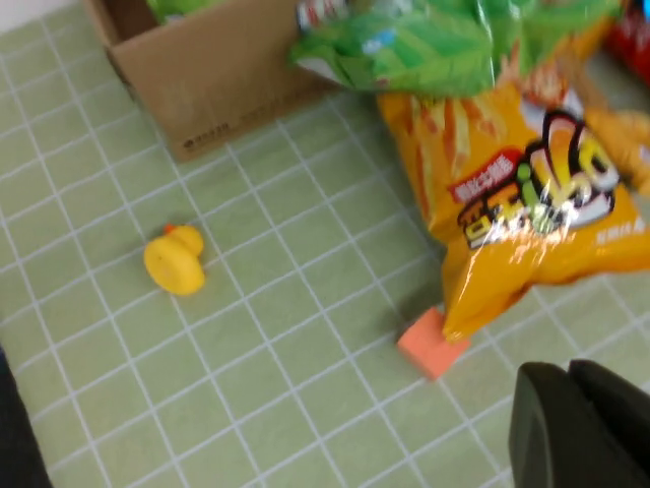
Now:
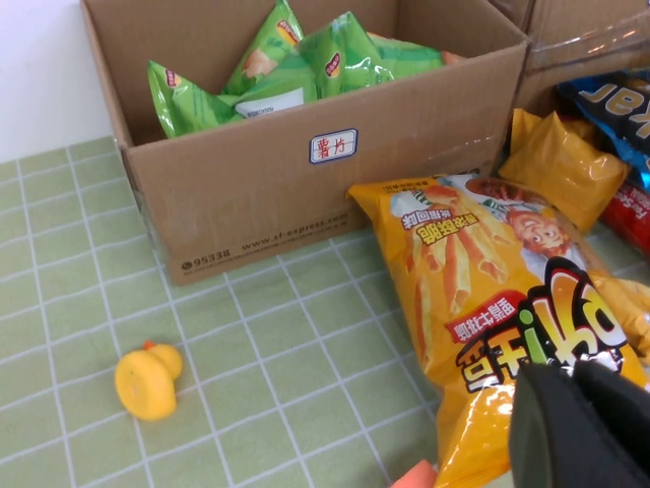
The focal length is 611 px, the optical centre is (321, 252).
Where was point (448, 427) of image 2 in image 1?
[453, 280]
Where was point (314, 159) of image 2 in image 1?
[303, 24]
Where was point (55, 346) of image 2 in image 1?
[80, 233]
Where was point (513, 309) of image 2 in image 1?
[511, 165]
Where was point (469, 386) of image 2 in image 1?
[470, 244]
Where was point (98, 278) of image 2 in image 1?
[103, 161]
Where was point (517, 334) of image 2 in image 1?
[515, 190]
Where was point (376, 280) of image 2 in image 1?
[375, 132]
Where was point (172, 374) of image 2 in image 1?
[196, 252]
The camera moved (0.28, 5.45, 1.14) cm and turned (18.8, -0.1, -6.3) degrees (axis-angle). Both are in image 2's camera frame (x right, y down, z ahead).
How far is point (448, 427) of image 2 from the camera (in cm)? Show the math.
Match in image 1: (453, 280)
Lens distortion: small
Without the rotation = (453, 280) rotated by (-18.8, 0.1, 6.3) degrees = (449, 508)
Shift in y = 508 - 427 = 81 px
Pixels from centre = 508 - 252 = 256 px
Depth = (focal length · move down - pixels from centre · move ahead) / shift = (611 · 5.45 - 256 · 1.14) / 81 = (3329.95 - 291.84) / 81 = 3038.11 / 81 = 37.5 cm
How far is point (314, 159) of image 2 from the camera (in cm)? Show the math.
Match in image 1: (303, 24)
Lens distortion: small
Without the rotation = (303, 24) rotated by (-18.8, 0.1, 6.3) degrees = (318, 233)
Shift in y = 233 - 159 = 74 px
Pixels from centre = 233 - 252 = -19 px
Depth = (focal length · move down - pixels from centre · move ahead) / shift = (611 · 5.45 - (-19) · 1.14) / 74 = (3329.95 - (-21.66)) / 74 = 3351.61 / 74 = 45.3 cm
